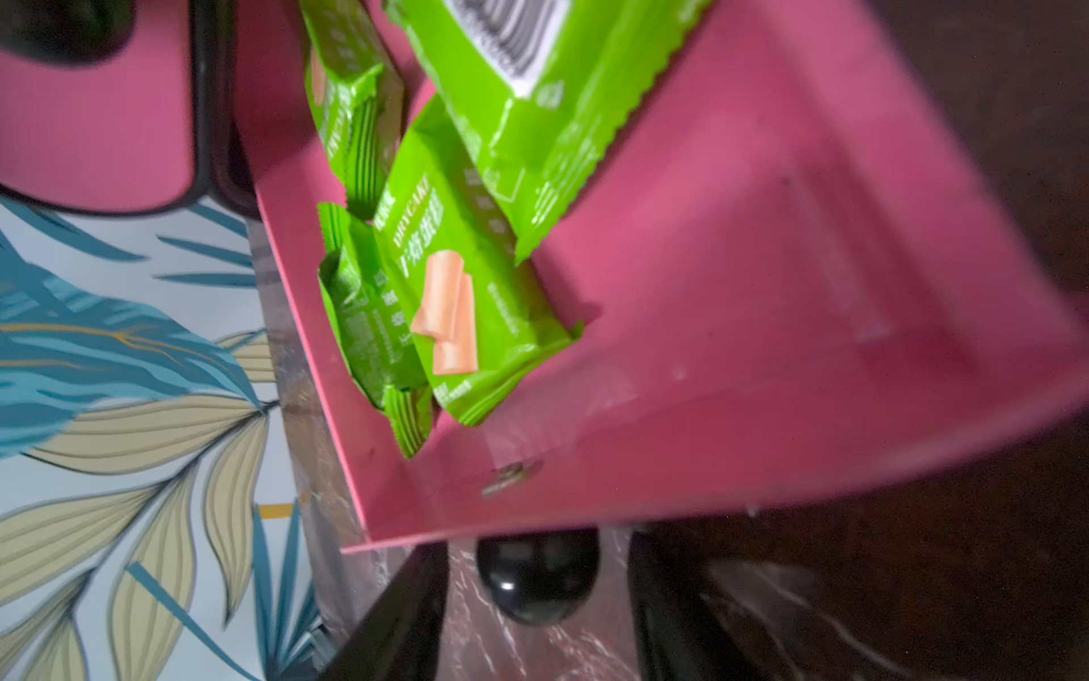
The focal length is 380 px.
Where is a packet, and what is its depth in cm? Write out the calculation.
Location: (485, 327)
Edge pixels: (393, 167), (514, 386)
Size in pixels = √((514 - 393)² + (386 - 167)²) = 250 px
True size ≈ 6.7 cm
Depth = focal length · true size / size in pixels = 380 · 6.7 / 250 = 10.2 cm
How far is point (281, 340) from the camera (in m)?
0.389
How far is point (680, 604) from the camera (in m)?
0.070
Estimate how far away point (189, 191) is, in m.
0.153
